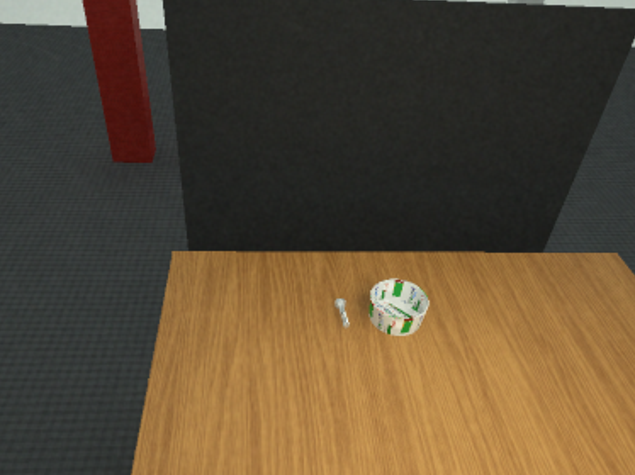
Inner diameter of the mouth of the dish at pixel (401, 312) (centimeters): 11.4
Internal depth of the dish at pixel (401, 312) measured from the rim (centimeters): 5.0
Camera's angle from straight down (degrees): 53
